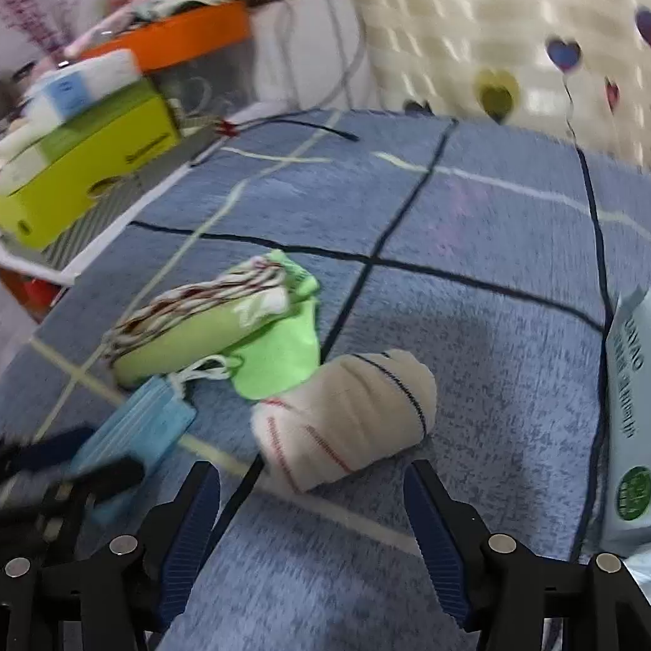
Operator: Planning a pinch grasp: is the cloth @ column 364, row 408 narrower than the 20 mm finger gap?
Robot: No
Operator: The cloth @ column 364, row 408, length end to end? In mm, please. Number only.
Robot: 79
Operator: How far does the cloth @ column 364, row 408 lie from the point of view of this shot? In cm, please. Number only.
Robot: 14.9
